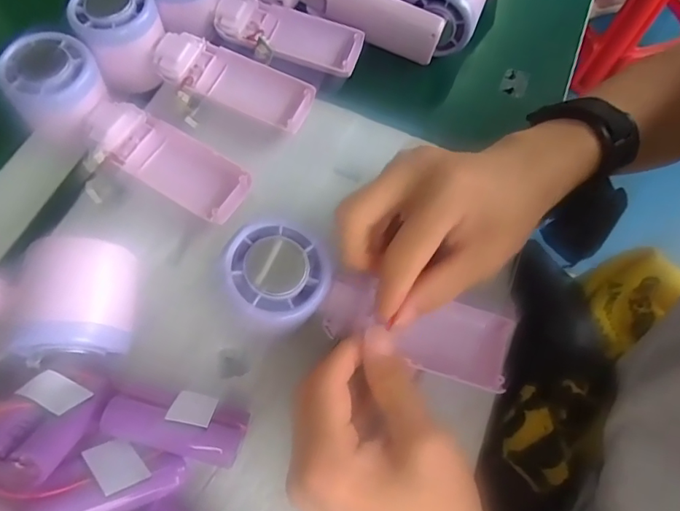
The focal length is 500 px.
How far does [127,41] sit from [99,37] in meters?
0.02

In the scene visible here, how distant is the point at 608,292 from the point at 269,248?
270mm

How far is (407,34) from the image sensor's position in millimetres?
371

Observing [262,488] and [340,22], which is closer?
[262,488]

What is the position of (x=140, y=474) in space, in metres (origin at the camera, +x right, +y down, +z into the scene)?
(-0.091, 0.099, 0.222)

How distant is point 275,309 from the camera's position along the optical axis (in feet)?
0.80

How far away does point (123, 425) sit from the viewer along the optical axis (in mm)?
233

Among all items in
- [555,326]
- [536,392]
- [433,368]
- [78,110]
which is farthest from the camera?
[555,326]

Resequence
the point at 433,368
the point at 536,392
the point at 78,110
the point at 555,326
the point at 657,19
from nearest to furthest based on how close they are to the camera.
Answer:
the point at 433,368 → the point at 78,110 → the point at 536,392 → the point at 555,326 → the point at 657,19

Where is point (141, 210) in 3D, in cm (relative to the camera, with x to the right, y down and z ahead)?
(-12.3, -2.8, 30.5)

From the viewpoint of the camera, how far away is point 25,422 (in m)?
0.21

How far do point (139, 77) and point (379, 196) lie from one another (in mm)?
213

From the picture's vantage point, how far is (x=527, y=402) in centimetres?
34.1

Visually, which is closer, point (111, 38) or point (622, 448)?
point (622, 448)

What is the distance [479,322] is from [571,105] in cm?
14.2

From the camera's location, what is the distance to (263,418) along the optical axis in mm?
273

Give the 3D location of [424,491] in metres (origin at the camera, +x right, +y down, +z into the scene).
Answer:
(0.035, 0.097, 0.205)

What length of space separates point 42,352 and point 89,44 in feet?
0.65

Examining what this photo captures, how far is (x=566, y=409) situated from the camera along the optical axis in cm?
33.5

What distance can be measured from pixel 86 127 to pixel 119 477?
20.6 centimetres

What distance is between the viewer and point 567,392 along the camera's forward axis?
335 millimetres

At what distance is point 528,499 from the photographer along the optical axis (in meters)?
0.34

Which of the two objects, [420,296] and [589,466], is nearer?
[420,296]
